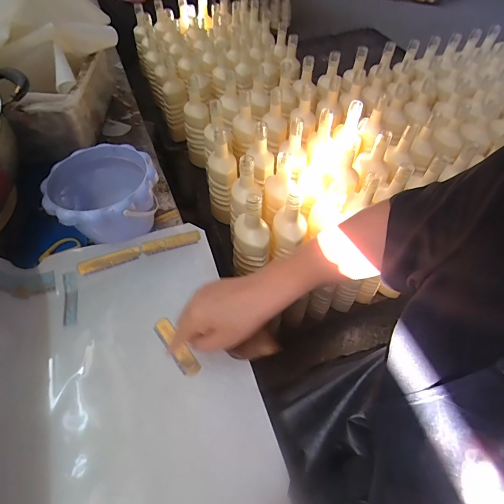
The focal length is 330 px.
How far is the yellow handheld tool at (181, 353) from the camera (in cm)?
44.4
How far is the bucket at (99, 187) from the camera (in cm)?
51.7
